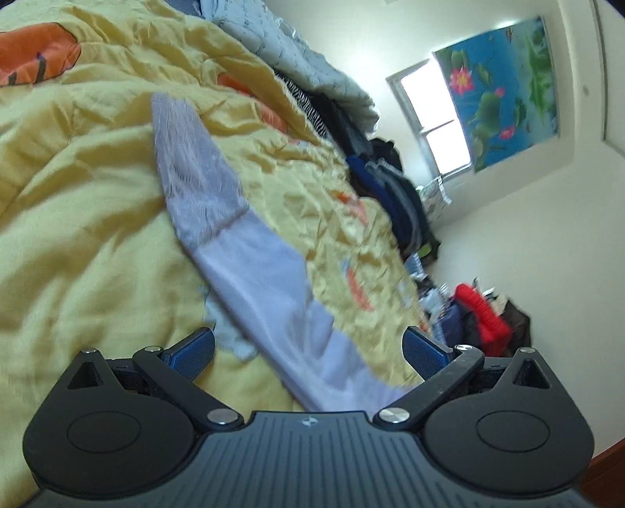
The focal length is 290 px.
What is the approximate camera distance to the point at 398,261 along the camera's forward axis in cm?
72.7

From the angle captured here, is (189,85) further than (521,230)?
No

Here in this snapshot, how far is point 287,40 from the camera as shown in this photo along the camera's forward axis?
2.495ft

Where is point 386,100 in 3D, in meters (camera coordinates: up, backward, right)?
(1.138, -1.817, 0.552)

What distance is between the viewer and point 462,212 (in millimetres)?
2710

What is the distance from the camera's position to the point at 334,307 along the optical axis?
0.298m

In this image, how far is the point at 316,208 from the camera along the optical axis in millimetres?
336

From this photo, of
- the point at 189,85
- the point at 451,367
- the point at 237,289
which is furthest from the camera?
the point at 189,85

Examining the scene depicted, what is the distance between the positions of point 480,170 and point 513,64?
108.1cm

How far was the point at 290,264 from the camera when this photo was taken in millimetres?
228

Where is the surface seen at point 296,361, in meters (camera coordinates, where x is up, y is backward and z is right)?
(-0.068, -0.189, -0.008)

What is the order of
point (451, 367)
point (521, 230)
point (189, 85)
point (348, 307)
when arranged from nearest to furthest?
1. point (451, 367)
2. point (189, 85)
3. point (348, 307)
4. point (521, 230)

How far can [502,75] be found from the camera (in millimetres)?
1547

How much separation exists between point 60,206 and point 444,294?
1.898m

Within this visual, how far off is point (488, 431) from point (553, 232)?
3.053 m

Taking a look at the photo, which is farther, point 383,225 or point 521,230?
point 521,230

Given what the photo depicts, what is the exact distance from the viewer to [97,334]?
9.4cm

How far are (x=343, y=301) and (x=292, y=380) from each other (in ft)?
0.512

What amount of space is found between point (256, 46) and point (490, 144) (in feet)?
7.733

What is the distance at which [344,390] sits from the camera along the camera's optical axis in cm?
24.0

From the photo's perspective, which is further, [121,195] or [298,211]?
[298,211]

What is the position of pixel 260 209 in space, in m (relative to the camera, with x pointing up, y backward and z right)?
(0.043, -0.246, -0.041)

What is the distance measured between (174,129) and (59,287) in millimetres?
124
